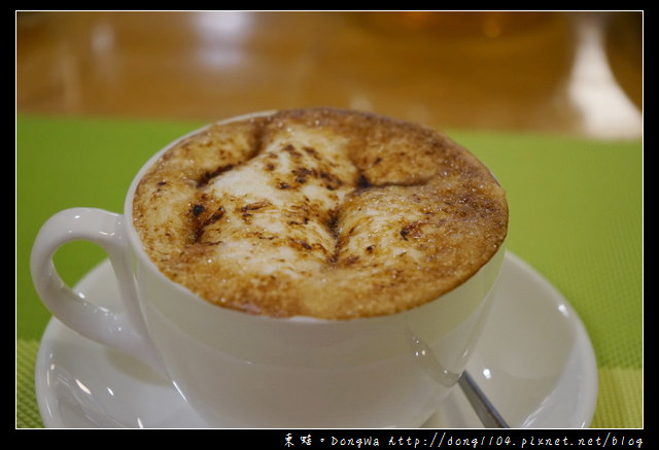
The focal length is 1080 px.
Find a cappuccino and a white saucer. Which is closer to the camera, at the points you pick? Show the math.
Cappuccino: at (318, 213), depth ≈ 28.5 cm
White saucer: at (500, 364), depth ≈ 31.9 cm
Depths: 28.5 < 31.9
Closer: cappuccino
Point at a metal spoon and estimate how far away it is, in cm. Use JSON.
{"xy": [481, 403], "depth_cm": 30.3}
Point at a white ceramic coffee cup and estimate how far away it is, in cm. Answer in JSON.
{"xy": [266, 348], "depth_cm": 25.5}
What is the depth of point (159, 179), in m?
0.29
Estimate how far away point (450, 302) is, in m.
0.26
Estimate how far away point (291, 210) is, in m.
0.28
